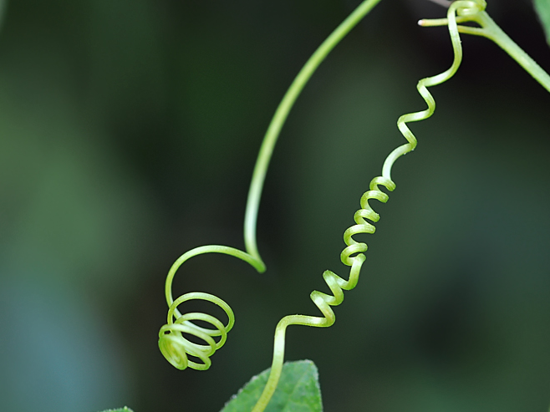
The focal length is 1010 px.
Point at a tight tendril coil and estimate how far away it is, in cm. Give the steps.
Pixel: (185, 323)
Endpoints: (178, 368), (222, 246)
Apparent size = √((222 − 178)² + (368 − 246)²) = 130 px
Physical size ≈ 1.7 cm
Distance = focal length × physical size ÷ apparent size = 1010 × 1.7 ÷ 130 = 13.2 cm
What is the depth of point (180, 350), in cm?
13.3
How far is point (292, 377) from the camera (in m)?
0.133
